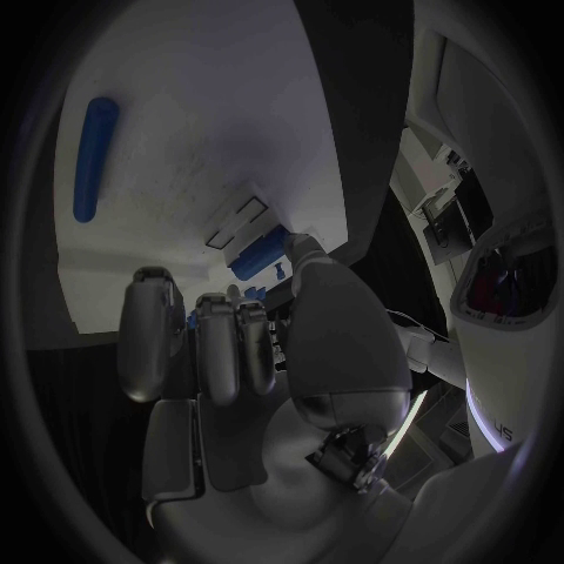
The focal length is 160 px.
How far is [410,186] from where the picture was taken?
0.93m

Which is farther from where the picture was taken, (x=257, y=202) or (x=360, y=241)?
(x=360, y=241)

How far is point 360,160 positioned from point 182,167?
15.0 centimetres

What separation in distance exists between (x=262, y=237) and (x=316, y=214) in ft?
0.26

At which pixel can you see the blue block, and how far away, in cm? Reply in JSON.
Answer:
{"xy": [262, 253], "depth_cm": 14.0}

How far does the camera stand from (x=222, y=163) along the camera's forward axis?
83 millimetres

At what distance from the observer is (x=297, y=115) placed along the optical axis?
0.241 feet

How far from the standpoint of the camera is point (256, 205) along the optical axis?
0.356ft

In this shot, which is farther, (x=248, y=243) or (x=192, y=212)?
(x=248, y=243)

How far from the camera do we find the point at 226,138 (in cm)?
7.0

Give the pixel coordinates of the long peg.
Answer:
(92, 159)

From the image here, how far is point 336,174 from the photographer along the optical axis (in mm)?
131

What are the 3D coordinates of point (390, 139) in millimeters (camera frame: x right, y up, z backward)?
(113, 115, -110)

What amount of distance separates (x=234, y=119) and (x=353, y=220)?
232 millimetres

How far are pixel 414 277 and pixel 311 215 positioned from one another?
1.35m

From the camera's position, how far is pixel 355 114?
0.266 ft

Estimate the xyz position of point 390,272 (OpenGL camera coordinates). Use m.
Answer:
(0.925, 0.063, -1.110)

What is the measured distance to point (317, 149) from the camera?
100 millimetres

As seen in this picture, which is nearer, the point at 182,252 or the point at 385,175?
the point at 182,252
